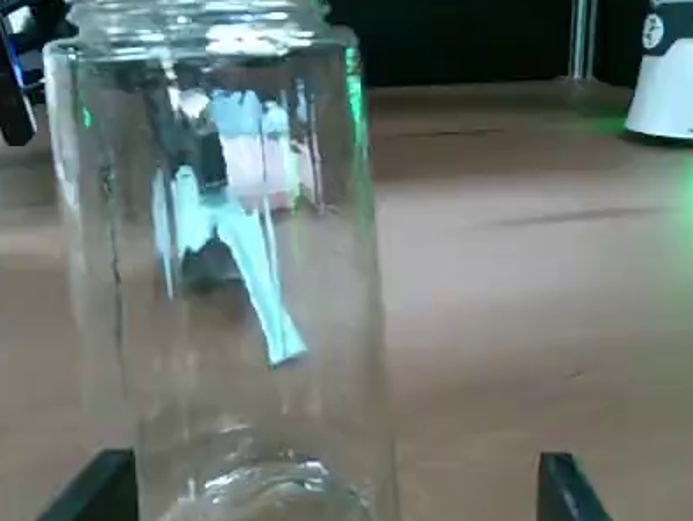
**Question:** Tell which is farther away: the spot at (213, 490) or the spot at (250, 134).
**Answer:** spot at (213, 490)

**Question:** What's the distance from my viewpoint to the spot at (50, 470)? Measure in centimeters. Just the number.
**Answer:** 25.2

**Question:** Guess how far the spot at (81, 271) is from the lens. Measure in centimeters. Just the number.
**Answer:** 17.1

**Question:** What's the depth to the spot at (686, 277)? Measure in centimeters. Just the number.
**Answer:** 39.1

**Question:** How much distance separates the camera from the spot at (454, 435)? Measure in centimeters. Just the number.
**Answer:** 26.0

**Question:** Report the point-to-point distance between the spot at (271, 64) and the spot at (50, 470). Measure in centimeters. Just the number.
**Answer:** 18.4

